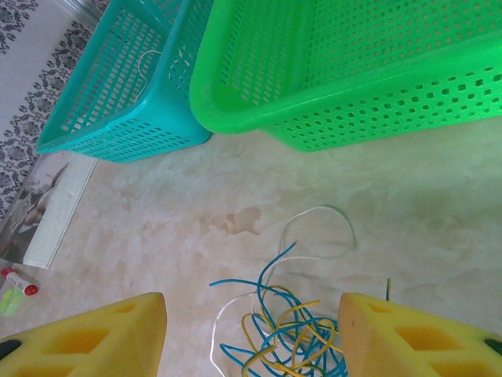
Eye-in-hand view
Which way along the left-right axis of the frame is the hand from the teal basket at (102, 125)?

right

Would reaching the green basket at (321, 74) require the gripper fingertips to move farther than 50 cm in a straight line? (Y/N)

N

